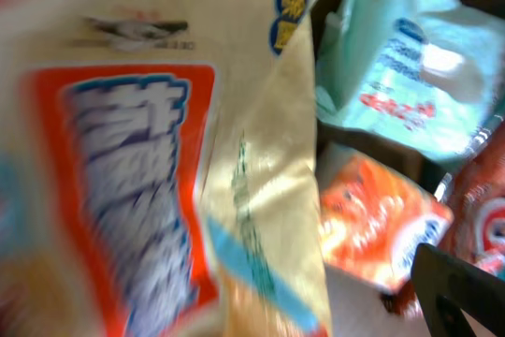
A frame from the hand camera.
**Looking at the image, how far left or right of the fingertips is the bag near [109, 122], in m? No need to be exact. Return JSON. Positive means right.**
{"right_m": -0.03}

